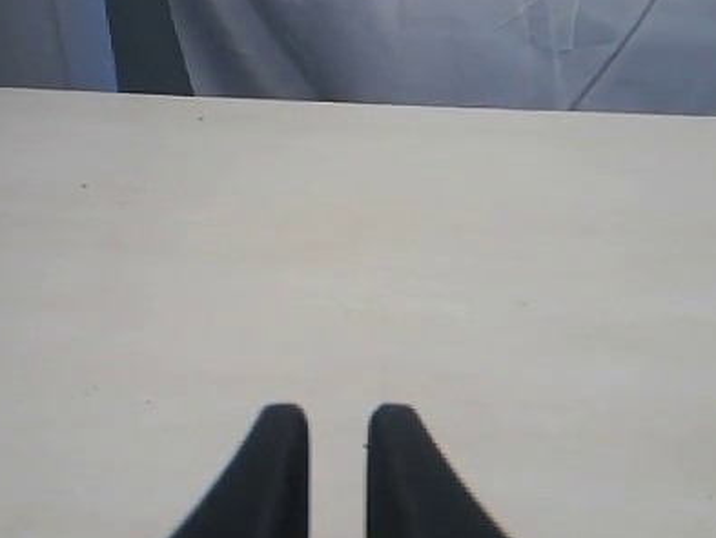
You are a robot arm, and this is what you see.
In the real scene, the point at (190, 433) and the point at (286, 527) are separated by thirty centimetres, point to point.
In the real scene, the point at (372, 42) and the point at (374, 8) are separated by three centimetres, point to point.
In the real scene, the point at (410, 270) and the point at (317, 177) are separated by twelve centimetres, point to point.
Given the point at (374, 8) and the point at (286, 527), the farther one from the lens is the point at (374, 8).
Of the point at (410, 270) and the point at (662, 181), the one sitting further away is the point at (662, 181).
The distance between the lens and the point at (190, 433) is thirty-eight centimetres.
